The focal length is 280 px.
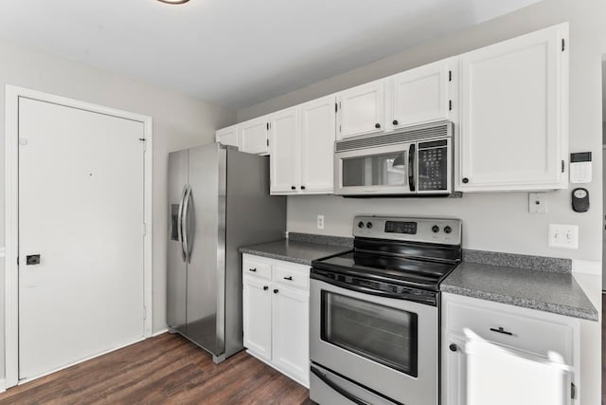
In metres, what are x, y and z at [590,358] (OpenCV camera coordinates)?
(1.43, 0.77, 1.39)

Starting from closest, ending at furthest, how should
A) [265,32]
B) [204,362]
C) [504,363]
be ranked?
[504,363] < [265,32] < [204,362]

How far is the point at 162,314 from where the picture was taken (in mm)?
2926

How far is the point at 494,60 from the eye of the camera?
1.58 m

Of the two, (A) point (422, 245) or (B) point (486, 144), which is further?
(A) point (422, 245)

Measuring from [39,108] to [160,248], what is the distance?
153 centimetres

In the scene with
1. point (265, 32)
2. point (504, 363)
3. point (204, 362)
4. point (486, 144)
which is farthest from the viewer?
point (204, 362)

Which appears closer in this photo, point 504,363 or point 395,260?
point 504,363

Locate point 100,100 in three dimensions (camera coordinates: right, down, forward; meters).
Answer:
(-1.82, -0.92, 2.52)

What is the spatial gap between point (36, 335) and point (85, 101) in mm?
1931

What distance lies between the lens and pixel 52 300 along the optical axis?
226 cm

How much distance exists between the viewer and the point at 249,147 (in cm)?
286

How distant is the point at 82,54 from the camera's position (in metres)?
2.29

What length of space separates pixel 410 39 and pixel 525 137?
44.2 inches

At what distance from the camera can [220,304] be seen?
2400mm

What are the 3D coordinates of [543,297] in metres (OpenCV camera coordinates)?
(1.06, 0.42, 1.23)

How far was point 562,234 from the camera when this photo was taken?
1620 millimetres

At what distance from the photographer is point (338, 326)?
1828 millimetres

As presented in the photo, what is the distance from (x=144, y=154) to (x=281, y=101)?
5.05 ft

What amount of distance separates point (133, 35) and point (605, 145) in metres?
5.22

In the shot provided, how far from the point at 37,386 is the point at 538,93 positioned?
12.5ft

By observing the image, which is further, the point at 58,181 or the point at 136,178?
the point at 136,178

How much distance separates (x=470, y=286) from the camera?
1386 millimetres
